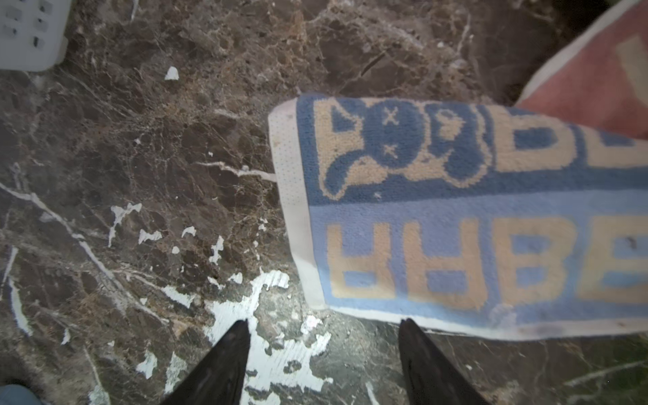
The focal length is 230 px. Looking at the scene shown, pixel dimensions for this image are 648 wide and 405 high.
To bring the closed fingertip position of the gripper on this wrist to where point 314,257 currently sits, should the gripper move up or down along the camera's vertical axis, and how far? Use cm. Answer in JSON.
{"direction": "up", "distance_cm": 2.1}

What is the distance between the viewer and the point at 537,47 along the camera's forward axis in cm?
12.2

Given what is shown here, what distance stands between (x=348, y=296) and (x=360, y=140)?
8.1 cm

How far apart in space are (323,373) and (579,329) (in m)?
0.148

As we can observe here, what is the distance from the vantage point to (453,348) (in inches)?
5.84

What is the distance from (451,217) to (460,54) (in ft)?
0.285

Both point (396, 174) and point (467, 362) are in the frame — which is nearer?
point (396, 174)

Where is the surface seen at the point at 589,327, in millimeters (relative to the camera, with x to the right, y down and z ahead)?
(130, 56, 110)

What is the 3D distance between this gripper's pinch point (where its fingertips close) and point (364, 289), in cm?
4.0

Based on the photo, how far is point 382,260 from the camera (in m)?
0.123

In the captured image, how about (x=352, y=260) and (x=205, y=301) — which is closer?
(x=352, y=260)

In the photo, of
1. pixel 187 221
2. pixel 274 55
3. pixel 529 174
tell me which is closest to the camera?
pixel 529 174

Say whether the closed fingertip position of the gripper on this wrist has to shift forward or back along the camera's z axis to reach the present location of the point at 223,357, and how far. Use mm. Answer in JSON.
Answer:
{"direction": "back", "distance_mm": 17}

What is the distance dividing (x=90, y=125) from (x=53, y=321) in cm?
16.4

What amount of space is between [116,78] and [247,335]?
18.7 cm

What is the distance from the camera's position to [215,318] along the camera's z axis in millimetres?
172

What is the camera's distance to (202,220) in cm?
16.4

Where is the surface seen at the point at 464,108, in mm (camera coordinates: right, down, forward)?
(70, -44, 112)

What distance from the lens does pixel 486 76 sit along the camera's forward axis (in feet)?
0.419

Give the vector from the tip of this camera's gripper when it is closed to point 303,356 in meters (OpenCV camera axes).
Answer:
(-0.013, 0.053, 0.070)

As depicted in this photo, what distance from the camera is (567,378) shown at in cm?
14.0

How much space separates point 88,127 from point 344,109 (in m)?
0.192

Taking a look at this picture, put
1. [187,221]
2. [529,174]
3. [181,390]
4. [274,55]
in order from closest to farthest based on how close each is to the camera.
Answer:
[181,390]
[529,174]
[274,55]
[187,221]

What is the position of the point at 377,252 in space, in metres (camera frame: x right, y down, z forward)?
(0.030, 0.025, 0.123)

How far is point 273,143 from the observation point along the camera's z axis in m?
0.119

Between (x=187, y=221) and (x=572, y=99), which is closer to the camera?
(x=572, y=99)

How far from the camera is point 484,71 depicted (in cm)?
12.7
